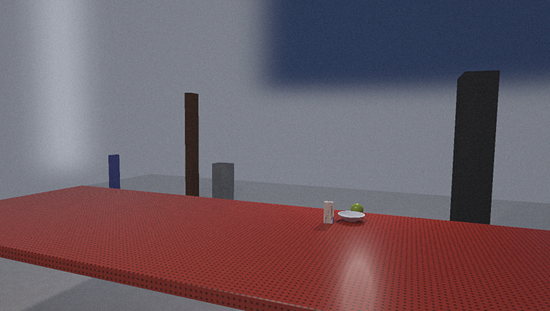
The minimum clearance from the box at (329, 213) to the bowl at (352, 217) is 0.9 in.
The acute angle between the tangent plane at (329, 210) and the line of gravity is 0 degrees.
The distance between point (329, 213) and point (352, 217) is 2.8 in.
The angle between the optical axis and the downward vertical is 85 degrees.
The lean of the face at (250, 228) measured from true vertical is 90 degrees.
